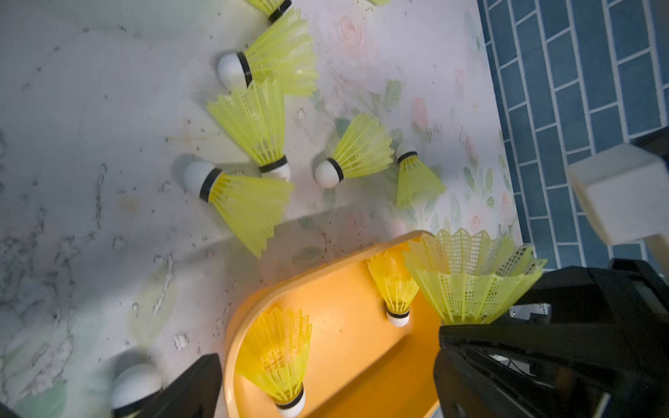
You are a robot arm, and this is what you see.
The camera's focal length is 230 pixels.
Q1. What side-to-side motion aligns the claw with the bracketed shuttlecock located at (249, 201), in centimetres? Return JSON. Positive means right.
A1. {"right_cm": -5.9}

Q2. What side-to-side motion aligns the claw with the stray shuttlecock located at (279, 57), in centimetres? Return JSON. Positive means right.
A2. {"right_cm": -4.0}

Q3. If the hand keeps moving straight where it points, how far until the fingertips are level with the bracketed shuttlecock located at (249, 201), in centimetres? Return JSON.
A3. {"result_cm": 10.3}

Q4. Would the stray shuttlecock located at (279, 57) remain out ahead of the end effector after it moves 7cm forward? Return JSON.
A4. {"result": true}

